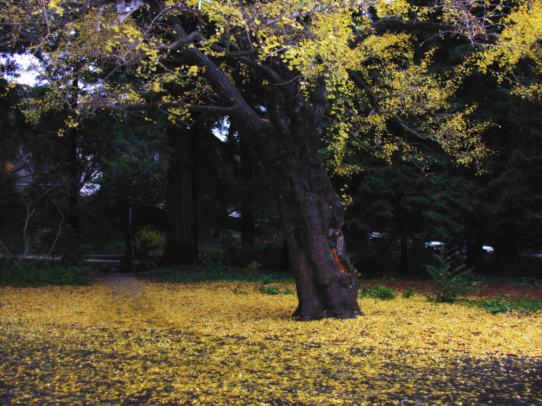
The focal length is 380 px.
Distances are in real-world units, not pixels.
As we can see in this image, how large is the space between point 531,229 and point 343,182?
5430 millimetres

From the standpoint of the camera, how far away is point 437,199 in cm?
1091

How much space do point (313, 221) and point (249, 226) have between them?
32.3 feet

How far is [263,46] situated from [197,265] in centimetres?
955

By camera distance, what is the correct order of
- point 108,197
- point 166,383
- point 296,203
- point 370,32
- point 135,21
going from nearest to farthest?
point 166,383 < point 296,203 < point 370,32 < point 135,21 < point 108,197

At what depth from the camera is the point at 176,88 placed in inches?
479

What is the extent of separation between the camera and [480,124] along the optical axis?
10.0 m

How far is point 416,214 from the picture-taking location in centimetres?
1147

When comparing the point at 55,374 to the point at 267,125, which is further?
the point at 267,125

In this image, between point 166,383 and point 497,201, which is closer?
point 166,383

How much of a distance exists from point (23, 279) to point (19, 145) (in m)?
3.52

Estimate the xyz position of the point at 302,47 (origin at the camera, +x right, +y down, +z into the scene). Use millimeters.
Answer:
(388, -1931, 4723)

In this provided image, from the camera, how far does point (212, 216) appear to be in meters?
14.9

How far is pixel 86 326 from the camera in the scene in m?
5.22

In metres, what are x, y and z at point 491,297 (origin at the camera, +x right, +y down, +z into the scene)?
(4.31, 1.84, 7.43)

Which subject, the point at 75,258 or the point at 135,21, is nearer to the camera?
the point at 135,21

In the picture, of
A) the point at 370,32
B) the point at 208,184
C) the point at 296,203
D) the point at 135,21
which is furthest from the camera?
the point at 208,184

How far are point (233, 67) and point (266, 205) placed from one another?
469 centimetres

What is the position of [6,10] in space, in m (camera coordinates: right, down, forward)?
(-4.08, -2.97, 5.87)

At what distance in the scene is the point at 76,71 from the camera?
940 cm

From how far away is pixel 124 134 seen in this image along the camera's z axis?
1944 centimetres

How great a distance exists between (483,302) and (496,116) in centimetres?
693

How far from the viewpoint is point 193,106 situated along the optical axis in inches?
247
